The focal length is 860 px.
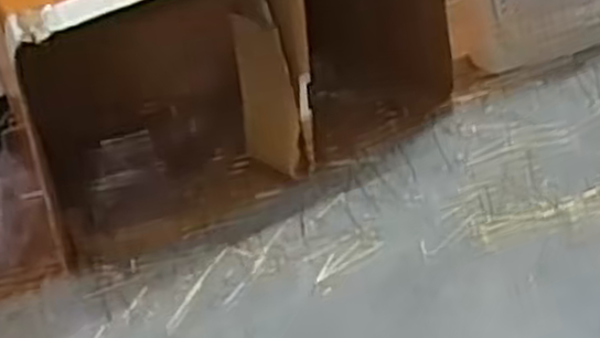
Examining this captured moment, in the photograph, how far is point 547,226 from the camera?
631 mm

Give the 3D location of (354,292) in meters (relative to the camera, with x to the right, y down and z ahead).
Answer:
(0.040, 0.087, 0.618)

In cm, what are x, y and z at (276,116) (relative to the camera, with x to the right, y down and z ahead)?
(-1.7, -4.3, 72.5)

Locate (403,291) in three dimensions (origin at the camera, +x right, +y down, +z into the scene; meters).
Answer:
(0.073, 0.086, 0.608)

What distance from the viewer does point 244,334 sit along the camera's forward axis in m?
0.61

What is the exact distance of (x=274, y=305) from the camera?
62.6 centimetres

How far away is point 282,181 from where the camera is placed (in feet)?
2.46

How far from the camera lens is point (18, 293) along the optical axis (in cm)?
68.7

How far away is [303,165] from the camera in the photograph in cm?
74.4

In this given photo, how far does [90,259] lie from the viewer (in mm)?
704

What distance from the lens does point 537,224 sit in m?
0.64

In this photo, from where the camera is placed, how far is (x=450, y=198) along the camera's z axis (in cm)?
68.7
